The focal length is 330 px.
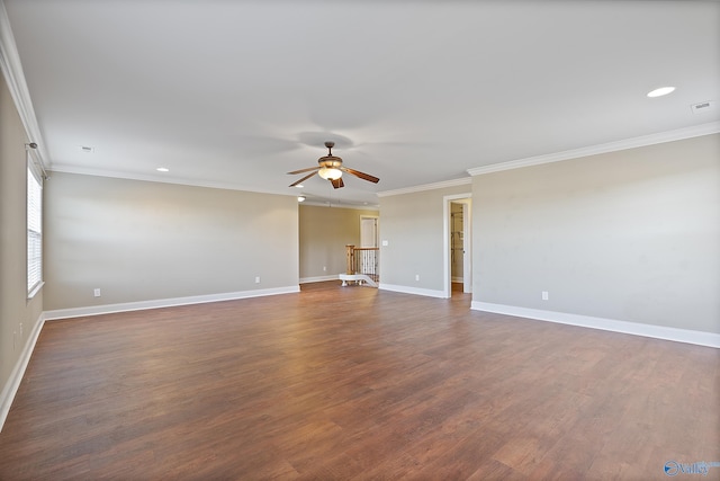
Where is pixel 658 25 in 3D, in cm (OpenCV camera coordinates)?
(183, -131, 200)

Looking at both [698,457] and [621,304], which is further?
[621,304]

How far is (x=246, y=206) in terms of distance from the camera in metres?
7.55

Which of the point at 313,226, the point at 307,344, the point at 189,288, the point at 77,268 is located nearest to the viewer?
the point at 307,344

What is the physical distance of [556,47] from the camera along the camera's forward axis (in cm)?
221

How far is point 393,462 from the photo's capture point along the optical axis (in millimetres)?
1825

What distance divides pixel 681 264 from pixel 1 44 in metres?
6.63

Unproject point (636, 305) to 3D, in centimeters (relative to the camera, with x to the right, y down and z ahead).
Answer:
(360, 85, 425)

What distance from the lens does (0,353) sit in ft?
7.61

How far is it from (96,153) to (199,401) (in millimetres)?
4229

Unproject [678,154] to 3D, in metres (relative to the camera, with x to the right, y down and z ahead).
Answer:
(3.88, -1.04, 3.97)

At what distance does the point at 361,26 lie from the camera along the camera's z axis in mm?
1974

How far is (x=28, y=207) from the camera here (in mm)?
3668

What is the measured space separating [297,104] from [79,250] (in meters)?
5.06

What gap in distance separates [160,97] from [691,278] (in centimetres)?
607

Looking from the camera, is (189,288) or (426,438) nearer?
(426,438)

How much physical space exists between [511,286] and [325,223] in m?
6.45

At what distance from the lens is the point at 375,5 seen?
5.86ft

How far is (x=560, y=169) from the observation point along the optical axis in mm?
4906

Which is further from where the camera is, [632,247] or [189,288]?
[189,288]

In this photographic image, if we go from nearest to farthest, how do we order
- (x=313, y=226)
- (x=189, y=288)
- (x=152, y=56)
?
(x=152, y=56) → (x=189, y=288) → (x=313, y=226)

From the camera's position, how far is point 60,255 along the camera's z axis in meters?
5.38

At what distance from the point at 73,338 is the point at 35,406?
84.9 inches
